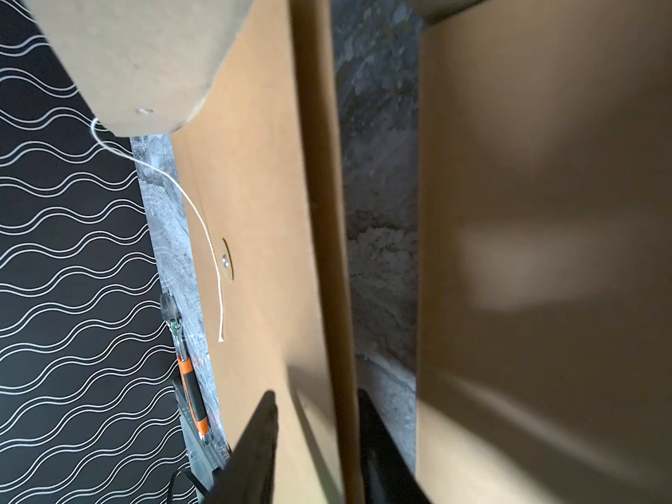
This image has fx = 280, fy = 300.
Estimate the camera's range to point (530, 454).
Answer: 8.1 centimetres
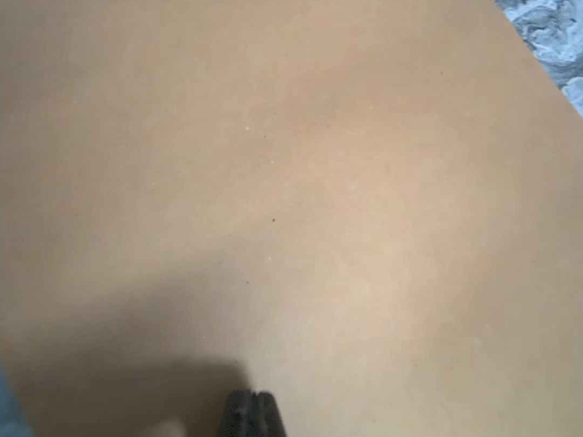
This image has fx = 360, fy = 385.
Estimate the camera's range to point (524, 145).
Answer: 16.4 centimetres
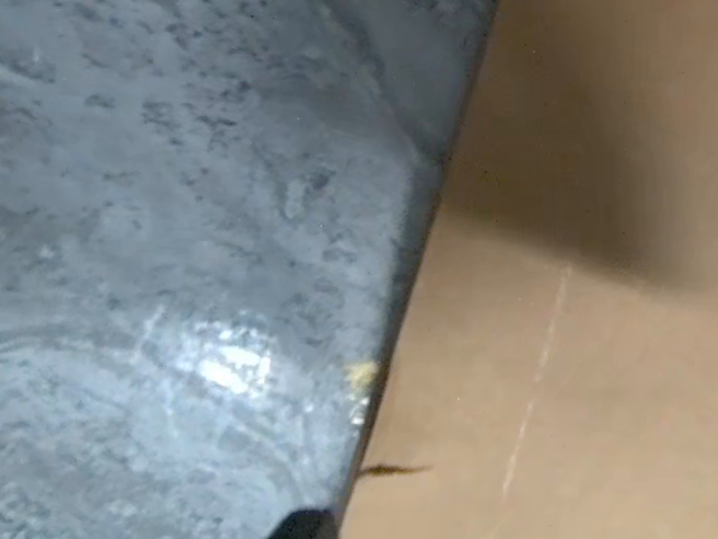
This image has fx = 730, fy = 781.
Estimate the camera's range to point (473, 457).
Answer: 12.9 centimetres
